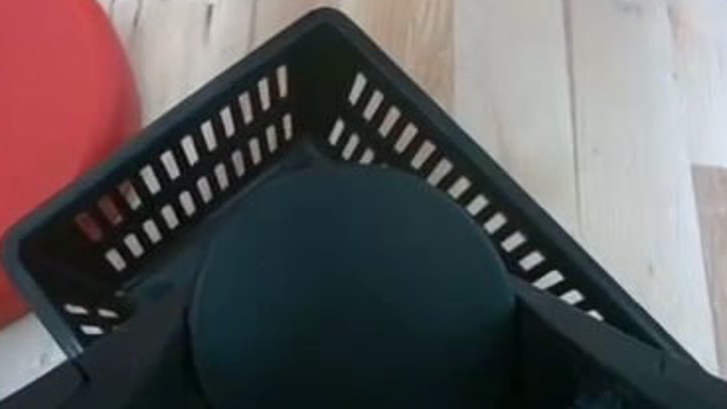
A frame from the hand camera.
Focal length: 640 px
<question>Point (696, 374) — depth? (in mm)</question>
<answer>approx. 76 millimeters</answer>
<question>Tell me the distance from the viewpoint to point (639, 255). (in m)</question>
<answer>approx. 0.233 meters</answer>
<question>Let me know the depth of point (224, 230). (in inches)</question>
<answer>approx. 3.4 inches</answer>
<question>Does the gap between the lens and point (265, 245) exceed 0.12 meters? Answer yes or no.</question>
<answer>no</answer>
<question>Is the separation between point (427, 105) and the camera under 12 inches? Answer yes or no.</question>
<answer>yes</answer>
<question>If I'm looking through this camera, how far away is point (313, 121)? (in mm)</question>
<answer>approx. 206 millimeters</answer>
